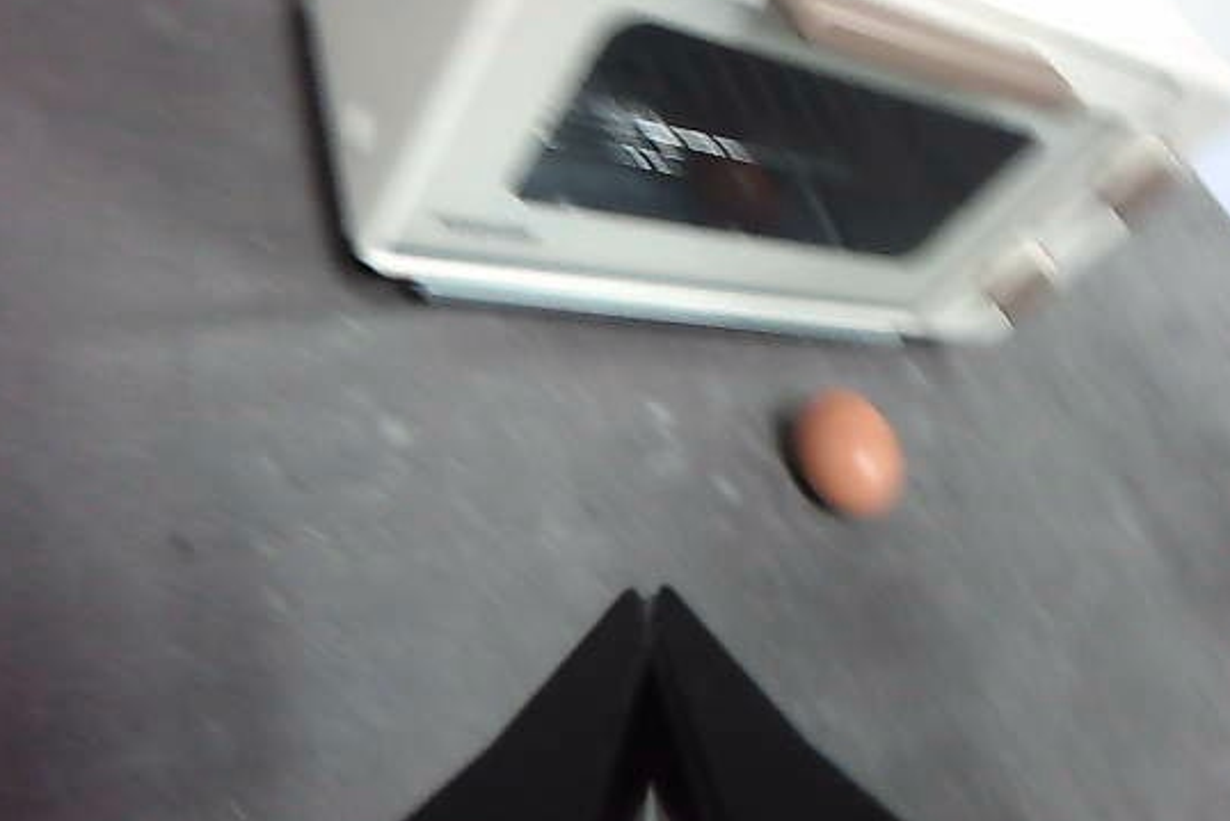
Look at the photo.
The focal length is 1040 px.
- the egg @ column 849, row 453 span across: 53 mm
